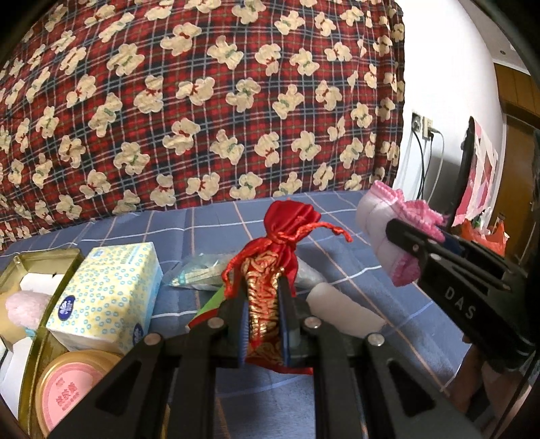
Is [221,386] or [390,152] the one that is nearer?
[221,386]

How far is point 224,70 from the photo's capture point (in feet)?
1.002

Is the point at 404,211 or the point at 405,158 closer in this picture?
the point at 404,211

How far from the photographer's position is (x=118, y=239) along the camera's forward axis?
0.302 m

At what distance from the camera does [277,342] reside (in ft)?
0.288

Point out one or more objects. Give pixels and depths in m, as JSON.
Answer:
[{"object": "red satin pouch", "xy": [277, 243], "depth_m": 0.122}, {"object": "blue checked worktop", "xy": [354, 270], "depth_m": 0.252}]

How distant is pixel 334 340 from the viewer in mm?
65

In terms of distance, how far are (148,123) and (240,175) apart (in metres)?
0.229

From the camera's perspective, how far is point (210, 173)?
41.7 cm

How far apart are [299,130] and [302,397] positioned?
47.7 centimetres

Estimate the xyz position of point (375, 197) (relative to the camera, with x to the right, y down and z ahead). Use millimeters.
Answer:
(105, -32, 174)

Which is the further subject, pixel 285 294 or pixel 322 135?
pixel 322 135

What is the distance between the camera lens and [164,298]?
0.203 m

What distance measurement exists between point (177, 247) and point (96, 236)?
0.647 feet

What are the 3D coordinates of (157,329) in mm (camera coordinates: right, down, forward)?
(-104, 96, 165)

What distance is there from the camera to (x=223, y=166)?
16.53 inches

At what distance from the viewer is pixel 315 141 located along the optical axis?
45.1cm

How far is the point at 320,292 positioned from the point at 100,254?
240 millimetres
